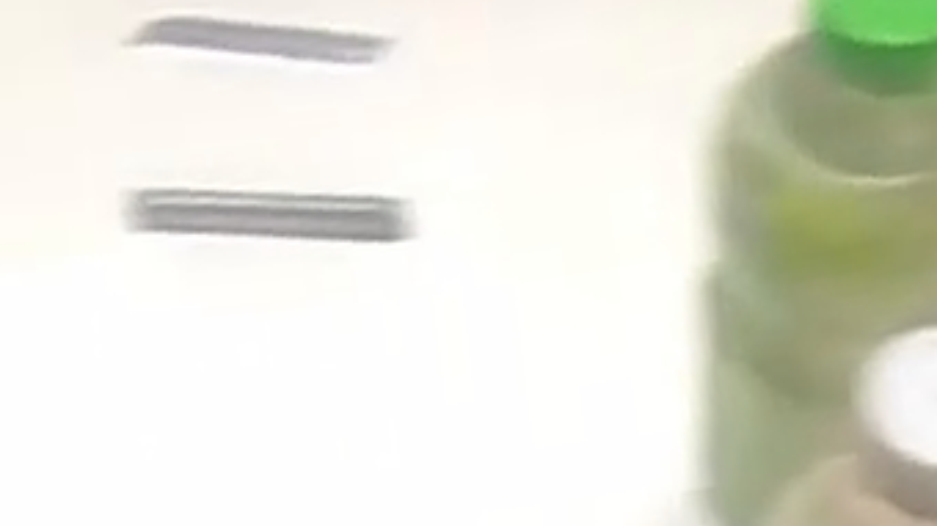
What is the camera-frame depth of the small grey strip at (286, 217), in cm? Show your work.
Edge pixels: (125, 209), (410, 220)
Actual size across the line of sight ≈ 10.6 cm
Size in the image = sqrt((410 - 125)^2 + (220 - 209)^2) = 285 px
Focal length ≈ 2110 px
Distance = focal length * actual size / size in the image = 2110 * 10.6 / 285 = 78.5 cm
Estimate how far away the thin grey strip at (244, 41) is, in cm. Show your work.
Edge pixels: (137, 29), (387, 52)
Actual size across the line of sight ≈ 9.8 cm
Size in the image = sqrt((387 - 137)^2 + (52 - 29)^2) = 251 px
Distance = focal length * actual size / size in the image = 2110 * 9.8 / 251 = 82.4 cm
